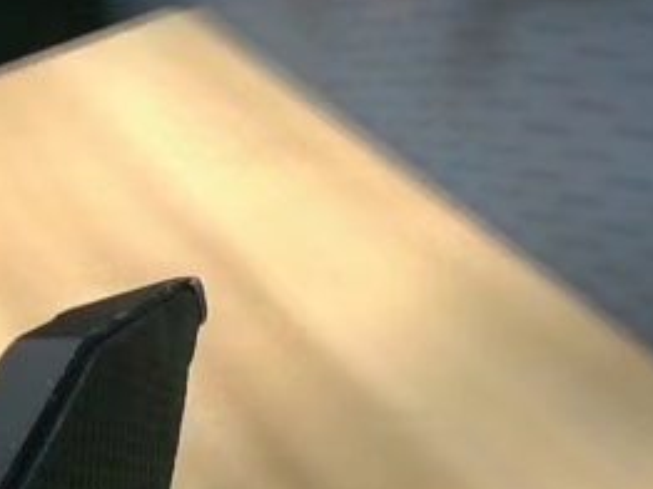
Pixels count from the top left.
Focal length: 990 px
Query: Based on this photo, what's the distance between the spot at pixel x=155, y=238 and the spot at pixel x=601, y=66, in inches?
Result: 9.3 in
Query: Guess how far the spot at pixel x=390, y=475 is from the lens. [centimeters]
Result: 37.7 cm
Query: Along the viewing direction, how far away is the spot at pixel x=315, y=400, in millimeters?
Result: 406 mm
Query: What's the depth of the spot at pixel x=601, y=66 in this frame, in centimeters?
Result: 34.8 cm
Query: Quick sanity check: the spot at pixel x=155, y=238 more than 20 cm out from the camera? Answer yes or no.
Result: yes
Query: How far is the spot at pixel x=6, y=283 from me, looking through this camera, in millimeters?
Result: 476 mm
